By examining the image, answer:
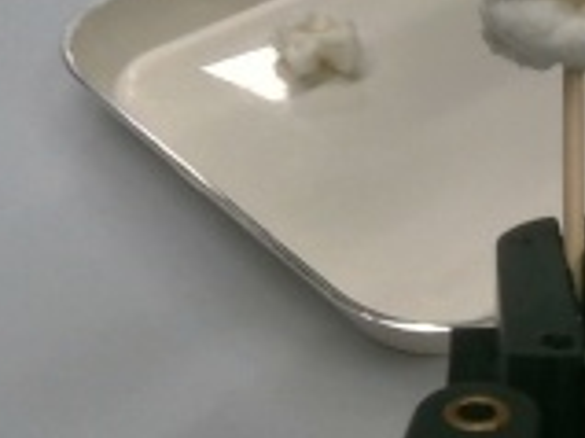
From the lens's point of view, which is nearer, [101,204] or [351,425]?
[351,425]

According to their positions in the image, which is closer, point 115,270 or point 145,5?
point 115,270

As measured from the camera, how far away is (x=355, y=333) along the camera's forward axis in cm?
17.4

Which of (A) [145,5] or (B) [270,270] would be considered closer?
(B) [270,270]

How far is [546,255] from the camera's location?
0.290 ft

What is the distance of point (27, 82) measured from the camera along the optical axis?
0.24m

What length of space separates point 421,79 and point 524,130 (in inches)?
1.40

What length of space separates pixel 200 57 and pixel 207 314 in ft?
0.30

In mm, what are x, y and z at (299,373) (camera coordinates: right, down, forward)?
(2, 32, 168)

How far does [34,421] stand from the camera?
6.54 inches

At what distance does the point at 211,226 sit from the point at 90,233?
0.03m

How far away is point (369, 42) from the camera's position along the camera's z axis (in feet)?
0.80

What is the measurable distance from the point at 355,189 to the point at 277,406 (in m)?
0.06

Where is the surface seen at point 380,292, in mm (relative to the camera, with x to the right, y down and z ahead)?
(20, 16, 179)

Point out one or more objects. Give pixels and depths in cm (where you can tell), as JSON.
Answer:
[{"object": "wooden skewer", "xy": [575, 145]}, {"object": "metal tray", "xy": [185, 104], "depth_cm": 22.9}]

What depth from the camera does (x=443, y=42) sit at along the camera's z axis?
0.799 ft

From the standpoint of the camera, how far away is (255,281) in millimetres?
186

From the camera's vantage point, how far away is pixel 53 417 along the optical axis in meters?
0.17
